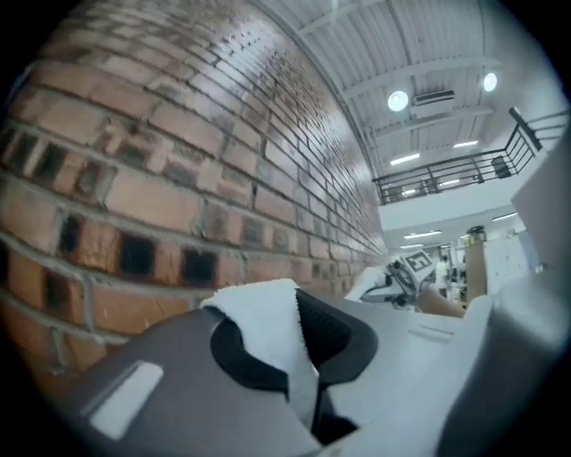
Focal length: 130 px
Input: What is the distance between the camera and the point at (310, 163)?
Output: 43.2 cm
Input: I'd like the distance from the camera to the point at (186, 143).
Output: 14.3 cm
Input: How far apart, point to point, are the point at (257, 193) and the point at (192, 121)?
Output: 16.1 cm
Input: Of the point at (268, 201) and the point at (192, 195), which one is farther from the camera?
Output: the point at (268, 201)
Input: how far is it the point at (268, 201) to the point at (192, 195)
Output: 13.5 cm
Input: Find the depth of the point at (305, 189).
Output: 37.4 cm
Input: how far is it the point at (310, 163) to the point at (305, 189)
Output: 12.6 cm
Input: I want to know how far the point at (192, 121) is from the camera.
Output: 14.8 cm
